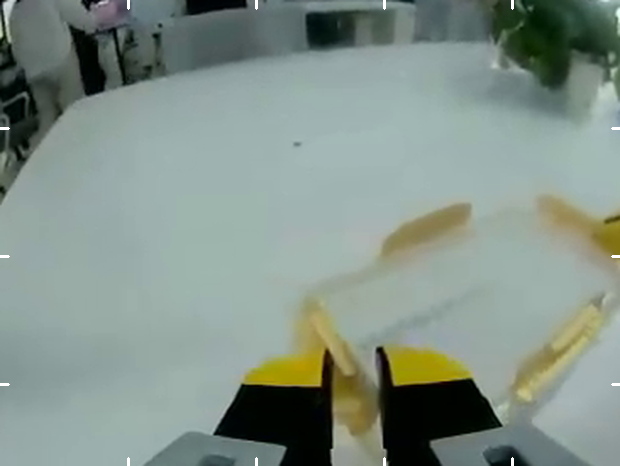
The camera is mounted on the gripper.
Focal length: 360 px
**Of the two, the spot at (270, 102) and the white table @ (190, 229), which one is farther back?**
The spot at (270, 102) is further away.

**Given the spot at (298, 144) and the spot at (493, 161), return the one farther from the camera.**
I'd go with the spot at (298, 144).

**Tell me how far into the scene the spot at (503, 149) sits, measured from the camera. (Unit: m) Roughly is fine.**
The camera is 0.45 meters from the spot at (503, 149).

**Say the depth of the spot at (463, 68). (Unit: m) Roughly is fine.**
It's about 0.82 meters away.

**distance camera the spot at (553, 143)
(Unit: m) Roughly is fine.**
Estimated at 0.46 meters.

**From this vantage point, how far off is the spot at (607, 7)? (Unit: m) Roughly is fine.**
Approximately 0.41 meters.

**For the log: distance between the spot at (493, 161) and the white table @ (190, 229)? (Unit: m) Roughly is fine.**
I get 0.38 meters.

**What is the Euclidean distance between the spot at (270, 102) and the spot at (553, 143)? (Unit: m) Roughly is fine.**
Approximately 0.50 meters.

